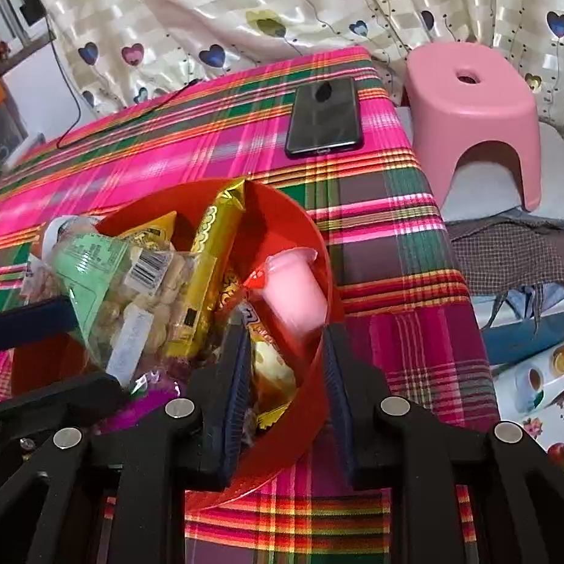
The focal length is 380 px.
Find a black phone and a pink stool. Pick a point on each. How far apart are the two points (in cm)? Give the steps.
Black phone: at (325, 117), depth ~ 37.8 cm
Pink stool: at (474, 123), depth ~ 43.7 cm
Gap across the image ~ 21.2 cm
Depth gap = 43.7 - 37.8 = 5.9 cm
Total distance = sqrt(gap across the image**2 + depth gap**2) = sqrt(21.2**2 + 5.9**2) = 22.0 cm
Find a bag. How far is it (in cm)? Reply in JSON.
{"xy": [127, 287], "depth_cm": 16.9}
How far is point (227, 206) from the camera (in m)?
0.23
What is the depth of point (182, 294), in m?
0.19
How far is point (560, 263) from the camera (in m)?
0.45
